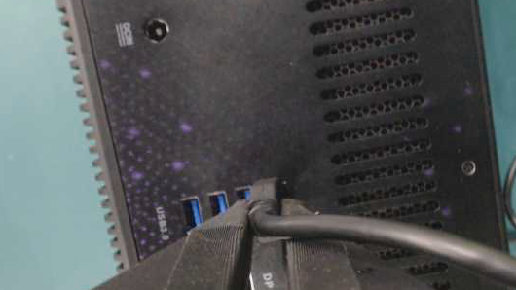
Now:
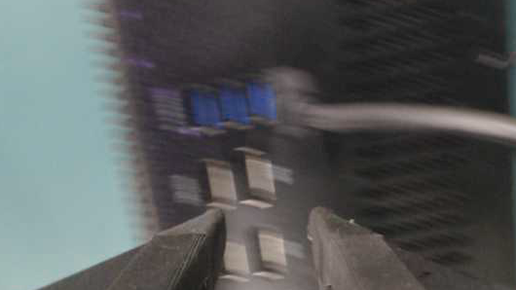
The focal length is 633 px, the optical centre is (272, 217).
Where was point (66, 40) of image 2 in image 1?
hidden
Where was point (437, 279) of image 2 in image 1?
on the gripper
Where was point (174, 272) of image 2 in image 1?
on the gripper
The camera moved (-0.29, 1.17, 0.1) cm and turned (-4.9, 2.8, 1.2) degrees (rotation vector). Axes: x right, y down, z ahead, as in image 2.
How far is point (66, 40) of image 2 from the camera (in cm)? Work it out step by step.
Same point in image 1: hidden, so can't triangulate
Estimated depth ~ 23.0 cm
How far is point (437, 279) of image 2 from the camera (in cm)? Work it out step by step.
Same point in image 1: it moves with the camera, so can't triangulate
Estimated depth ~ 10.3 cm
